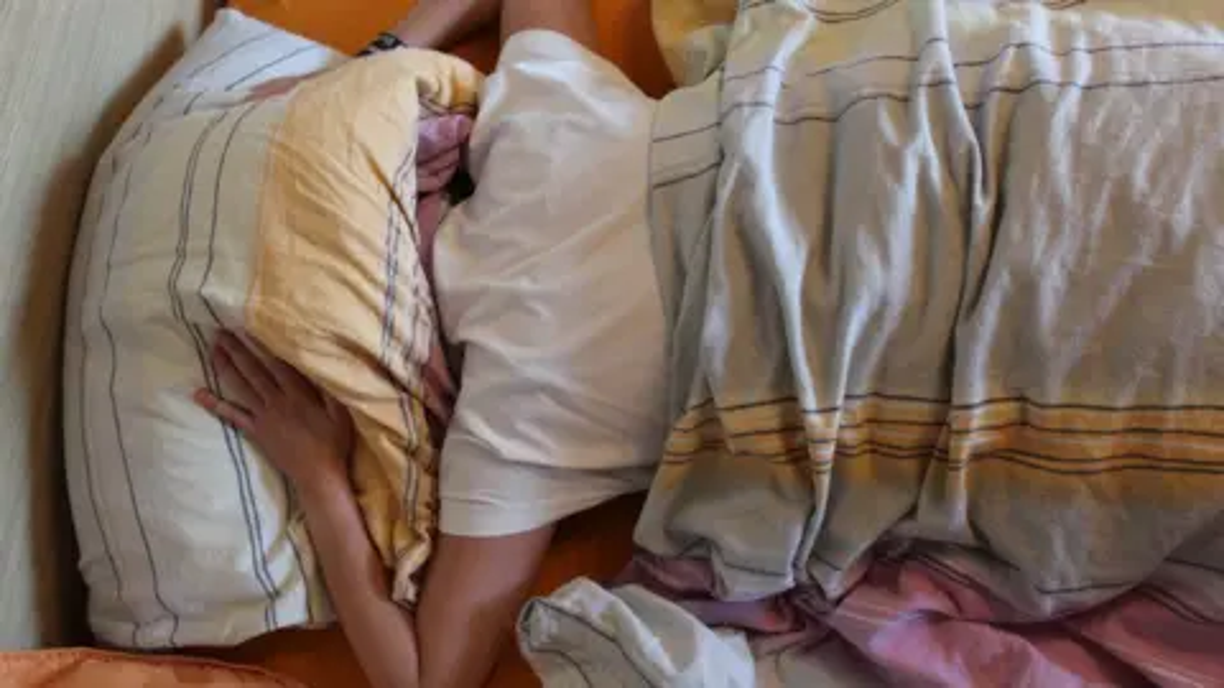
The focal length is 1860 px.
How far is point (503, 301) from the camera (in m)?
1.84
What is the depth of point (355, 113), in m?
1.84
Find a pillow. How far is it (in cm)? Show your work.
Location: (274, 279)
Opposite edges: (177, 645), (314, 44)
Size in pixels = √((314 - 177)² + (645 - 44)²) = 616 px
Actual size ≈ 60.3 cm
Depth = focal length · actual size / size in pixels = 1860 · 60.3 / 616 = 182.1 cm
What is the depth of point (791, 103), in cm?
180.8
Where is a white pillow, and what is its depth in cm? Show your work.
Location: (136, 403)
Opposite edges: (177, 643), (218, 16)
Size in pixels = √((218 - 177)² + (643 - 16)²) = 628 px
Actual size ≈ 61.7 cm
Depth = focal length · actual size / size in pixels = 1860 · 61.7 / 628 = 182.7 cm
